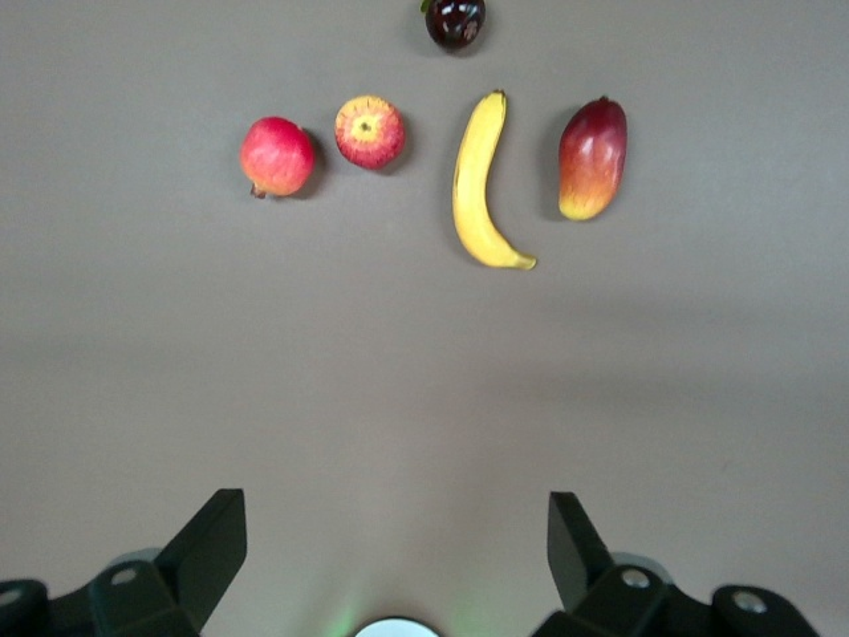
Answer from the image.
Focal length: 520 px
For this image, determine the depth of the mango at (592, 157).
51.2 centimetres
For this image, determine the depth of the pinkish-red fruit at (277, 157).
52.3 centimetres
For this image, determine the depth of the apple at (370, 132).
51.7 centimetres
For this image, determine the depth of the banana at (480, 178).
54.3 centimetres
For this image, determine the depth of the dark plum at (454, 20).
50.5 centimetres
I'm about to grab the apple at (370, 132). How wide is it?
7.1 centimetres
